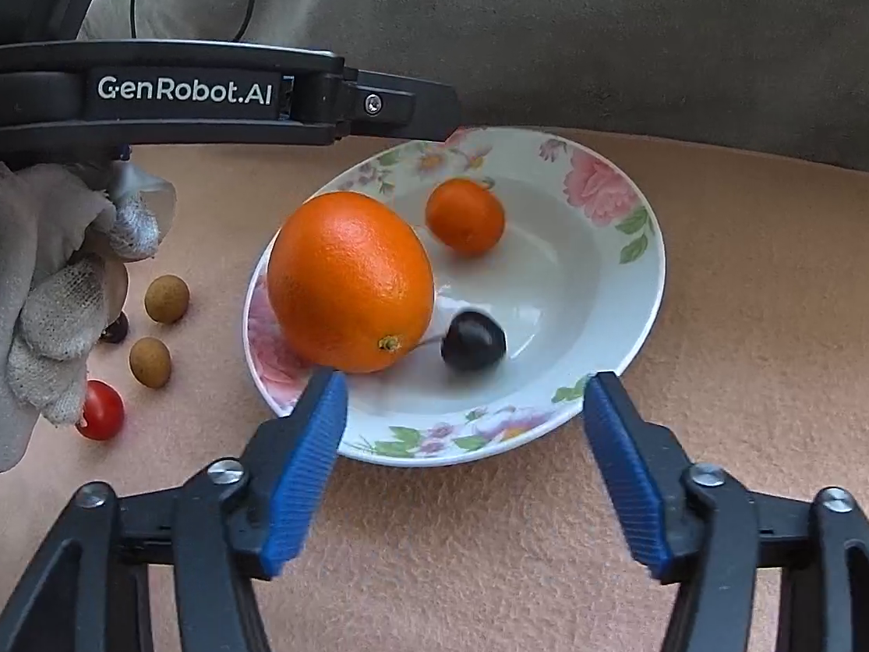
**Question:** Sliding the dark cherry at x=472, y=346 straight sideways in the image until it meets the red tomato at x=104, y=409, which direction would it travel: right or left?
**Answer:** Left.

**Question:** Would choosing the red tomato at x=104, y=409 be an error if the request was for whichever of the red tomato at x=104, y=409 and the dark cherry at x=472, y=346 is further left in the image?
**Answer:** No.

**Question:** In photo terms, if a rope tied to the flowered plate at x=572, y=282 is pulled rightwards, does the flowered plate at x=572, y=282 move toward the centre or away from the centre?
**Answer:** Away from the centre.

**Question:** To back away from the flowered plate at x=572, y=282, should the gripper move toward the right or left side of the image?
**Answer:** Left.

